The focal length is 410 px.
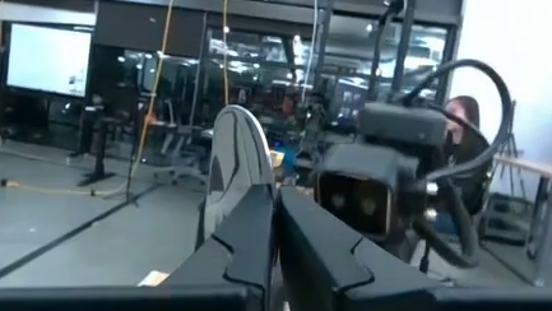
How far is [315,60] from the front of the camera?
15.454ft

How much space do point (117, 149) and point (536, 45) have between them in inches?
182.12

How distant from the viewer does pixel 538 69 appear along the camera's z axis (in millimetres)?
4318

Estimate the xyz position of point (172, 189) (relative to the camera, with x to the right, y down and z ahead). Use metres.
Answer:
(-1.149, 0.371, 4.510)

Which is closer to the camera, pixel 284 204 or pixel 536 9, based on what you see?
pixel 284 204

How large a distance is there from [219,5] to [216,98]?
1096 millimetres

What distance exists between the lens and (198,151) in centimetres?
463.0

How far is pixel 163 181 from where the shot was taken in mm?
4678

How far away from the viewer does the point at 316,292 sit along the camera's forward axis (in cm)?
7.3

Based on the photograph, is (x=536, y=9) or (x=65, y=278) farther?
(x=536, y=9)

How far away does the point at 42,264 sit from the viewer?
2.45 metres

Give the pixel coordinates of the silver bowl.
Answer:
(239, 153)

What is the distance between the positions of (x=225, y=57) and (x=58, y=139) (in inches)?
91.33

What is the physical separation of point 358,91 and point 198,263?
11.161 ft

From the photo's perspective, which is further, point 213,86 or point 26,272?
point 213,86

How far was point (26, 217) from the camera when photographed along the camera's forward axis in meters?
3.06

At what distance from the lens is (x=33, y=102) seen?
482.9 cm

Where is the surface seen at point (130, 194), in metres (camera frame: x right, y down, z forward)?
(-1.467, 0.391, 4.060)
